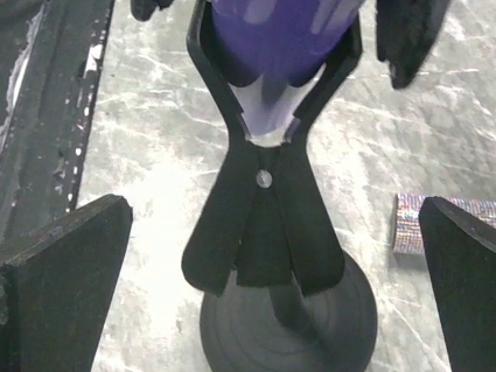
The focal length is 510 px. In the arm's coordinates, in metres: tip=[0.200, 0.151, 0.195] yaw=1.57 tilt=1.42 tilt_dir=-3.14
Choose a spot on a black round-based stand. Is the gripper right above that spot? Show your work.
Black round-based stand: pixel (286, 342)
Where the gripper would land: (270, 210)
Error right in the picture ≈ -0.006 m, after correcting for the viewing angle (in raw pixels, the point is right of the landing spot)
Error up in the picture ≈ -0.002 m
Picture right, in the arm's axes = (cos(yaw), sin(yaw)) = (cos(1.57), sin(1.57)) = (0.001, 1.000)
Picture up, in the arm's axes = (-sin(yaw), cos(yaw)) = (-1.000, 0.001)
Move = error right * picture right + error up * picture up = -0.006 * (0.001, 1.000) + (-0.002) * (-1.000, 0.001) = (0.002, -0.006) m
New position = tip + move = (0.200, 0.151) + (0.002, -0.006) = (0.202, 0.145) m
Distance to move = sqrt(0.002^2 + (-0.006)^2) = 0.006 m
Lined up (within 0.02 m)? 0.006 < 0.02, so yes
